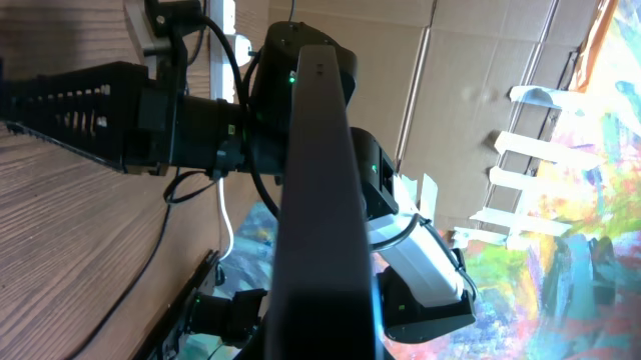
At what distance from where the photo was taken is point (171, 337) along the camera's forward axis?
0.497m

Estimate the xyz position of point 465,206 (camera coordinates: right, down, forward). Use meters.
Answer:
(0.462, 0.082, 1.041)

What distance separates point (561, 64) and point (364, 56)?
53.0 centimetres

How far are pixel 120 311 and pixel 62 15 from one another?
0.329 metres

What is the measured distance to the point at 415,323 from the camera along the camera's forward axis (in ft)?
1.281

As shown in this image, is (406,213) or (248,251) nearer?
(406,213)

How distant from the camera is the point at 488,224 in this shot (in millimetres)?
1056

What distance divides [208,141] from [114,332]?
1.034ft

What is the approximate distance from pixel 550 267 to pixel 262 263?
0.996 meters

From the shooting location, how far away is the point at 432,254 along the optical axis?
13.50 inches

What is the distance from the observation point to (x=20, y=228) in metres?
0.252

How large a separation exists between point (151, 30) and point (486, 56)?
0.894 m

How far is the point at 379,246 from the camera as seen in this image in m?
0.322

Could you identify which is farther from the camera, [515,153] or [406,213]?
[515,153]

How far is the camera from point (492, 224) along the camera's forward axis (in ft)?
3.462

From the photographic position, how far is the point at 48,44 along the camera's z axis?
25.4cm

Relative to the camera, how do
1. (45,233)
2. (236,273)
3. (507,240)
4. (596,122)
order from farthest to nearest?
1. (236,273)
2. (507,240)
3. (596,122)
4. (45,233)

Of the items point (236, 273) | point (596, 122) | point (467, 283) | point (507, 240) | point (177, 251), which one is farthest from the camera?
point (236, 273)

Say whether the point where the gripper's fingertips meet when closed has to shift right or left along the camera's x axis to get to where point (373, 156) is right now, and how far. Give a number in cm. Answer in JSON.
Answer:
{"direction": "right", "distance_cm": 4.7}

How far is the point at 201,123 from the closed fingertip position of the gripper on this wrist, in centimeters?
18.0

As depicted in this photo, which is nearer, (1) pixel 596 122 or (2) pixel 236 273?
(1) pixel 596 122

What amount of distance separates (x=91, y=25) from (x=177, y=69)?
15.1 centimetres

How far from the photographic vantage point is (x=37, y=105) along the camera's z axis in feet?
0.658

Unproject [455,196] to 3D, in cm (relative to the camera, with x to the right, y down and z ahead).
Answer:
(42.5, 5.0, 103.1)

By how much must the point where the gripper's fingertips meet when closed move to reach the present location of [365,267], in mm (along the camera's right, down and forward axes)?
(8, -20, -45)

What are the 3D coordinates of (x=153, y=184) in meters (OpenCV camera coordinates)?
(-0.225, 0.005, 0.436)

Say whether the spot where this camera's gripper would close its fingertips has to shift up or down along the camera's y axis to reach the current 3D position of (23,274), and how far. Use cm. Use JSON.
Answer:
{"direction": "down", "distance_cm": 4.2}
